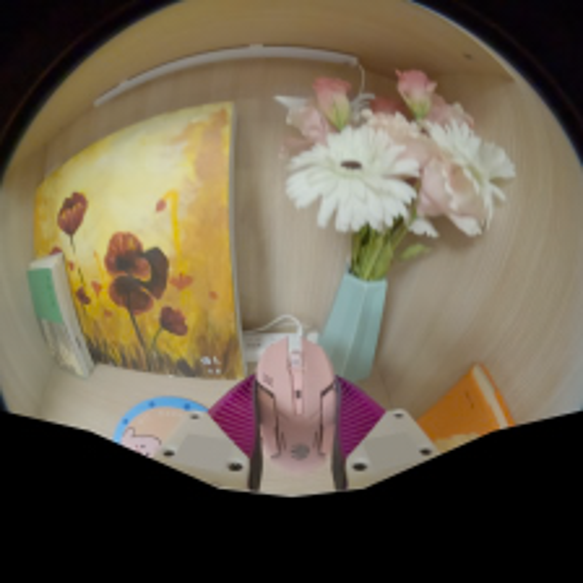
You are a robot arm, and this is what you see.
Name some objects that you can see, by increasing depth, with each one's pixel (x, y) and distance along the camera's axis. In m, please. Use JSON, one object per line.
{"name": "artificial flower bouquet", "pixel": [386, 167], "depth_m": 0.143}
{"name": "yellow poppy painting", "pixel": [139, 219], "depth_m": 0.233}
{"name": "round blue cartoon coaster", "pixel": [147, 425], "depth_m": 0.249}
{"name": "light blue vase", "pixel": [350, 334], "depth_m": 0.271}
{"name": "white power strip", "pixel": [253, 344], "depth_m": 0.382}

